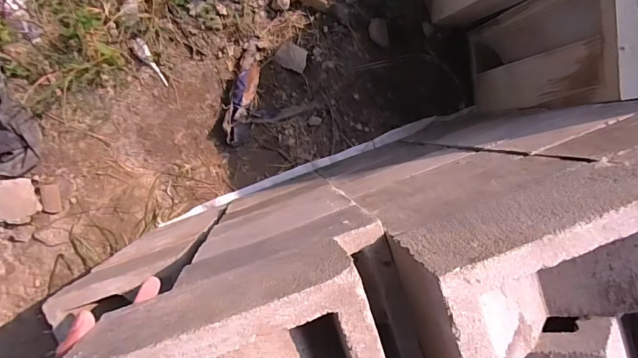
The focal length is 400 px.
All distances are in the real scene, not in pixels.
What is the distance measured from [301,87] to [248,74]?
0.400ft

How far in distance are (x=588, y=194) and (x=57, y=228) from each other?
103.2cm

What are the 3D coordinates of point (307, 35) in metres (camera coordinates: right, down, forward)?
(-0.025, -0.322, 0.892)

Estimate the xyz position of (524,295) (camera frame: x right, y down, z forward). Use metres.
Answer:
(0.163, 0.092, 0.308)

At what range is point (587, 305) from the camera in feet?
1.030

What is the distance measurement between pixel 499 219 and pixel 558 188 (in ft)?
0.224

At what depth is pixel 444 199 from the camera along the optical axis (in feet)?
1.312

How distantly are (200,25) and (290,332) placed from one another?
0.766 metres

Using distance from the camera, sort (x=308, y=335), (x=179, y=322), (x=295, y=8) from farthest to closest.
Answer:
1. (x=295, y=8)
2. (x=308, y=335)
3. (x=179, y=322)

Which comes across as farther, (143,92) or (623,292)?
(143,92)

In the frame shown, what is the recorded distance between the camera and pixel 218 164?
936mm

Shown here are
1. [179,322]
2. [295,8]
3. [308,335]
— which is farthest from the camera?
[295,8]

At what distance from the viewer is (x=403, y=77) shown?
3.049 feet

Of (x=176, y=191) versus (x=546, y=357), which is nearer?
(x=546, y=357)

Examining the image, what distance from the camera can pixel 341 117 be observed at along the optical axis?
938 mm

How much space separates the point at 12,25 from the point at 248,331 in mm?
918

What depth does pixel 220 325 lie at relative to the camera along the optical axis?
0.250 meters

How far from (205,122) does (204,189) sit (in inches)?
6.19

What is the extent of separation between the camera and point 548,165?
1.278 feet

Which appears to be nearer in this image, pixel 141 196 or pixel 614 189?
pixel 614 189

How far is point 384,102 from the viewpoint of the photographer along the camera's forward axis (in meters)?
0.941

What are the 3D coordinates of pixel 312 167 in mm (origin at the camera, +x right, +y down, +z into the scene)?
(-16, -28, 935)

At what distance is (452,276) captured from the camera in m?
0.250
